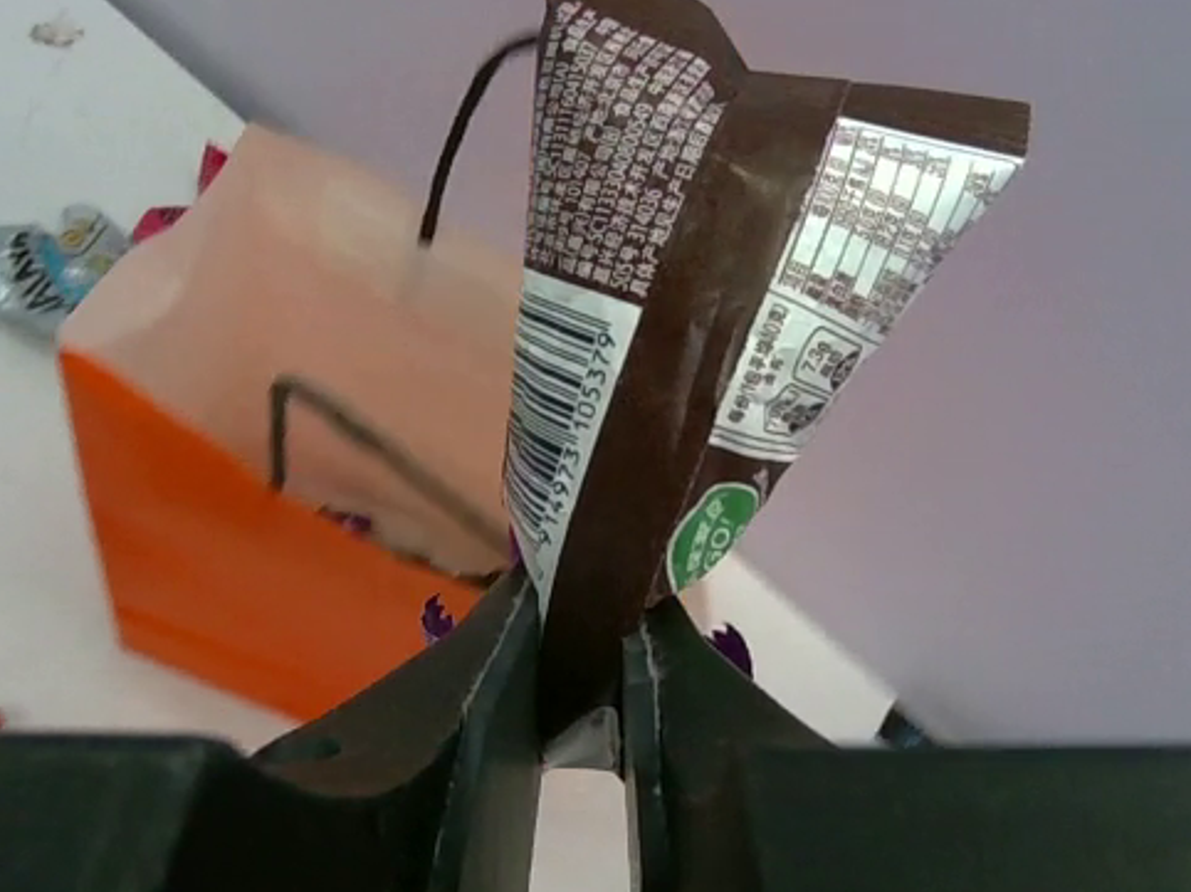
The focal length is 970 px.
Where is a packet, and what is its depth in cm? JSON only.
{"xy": [735, 223], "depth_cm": 10.1}
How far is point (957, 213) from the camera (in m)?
0.101
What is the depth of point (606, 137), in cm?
10.6
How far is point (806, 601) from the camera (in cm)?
65.1
